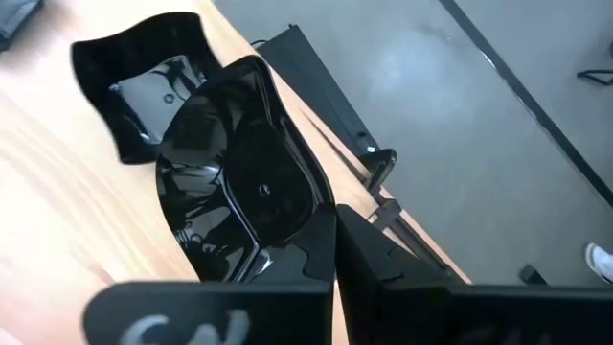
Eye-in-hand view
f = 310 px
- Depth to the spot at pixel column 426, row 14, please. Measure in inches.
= 58.9
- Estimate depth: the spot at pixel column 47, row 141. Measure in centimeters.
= 23.6
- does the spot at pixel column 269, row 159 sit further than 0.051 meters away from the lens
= yes
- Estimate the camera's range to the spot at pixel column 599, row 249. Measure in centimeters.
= 162.4
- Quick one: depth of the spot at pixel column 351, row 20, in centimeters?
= 137.8
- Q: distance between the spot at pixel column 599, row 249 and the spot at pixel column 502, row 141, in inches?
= 30.6
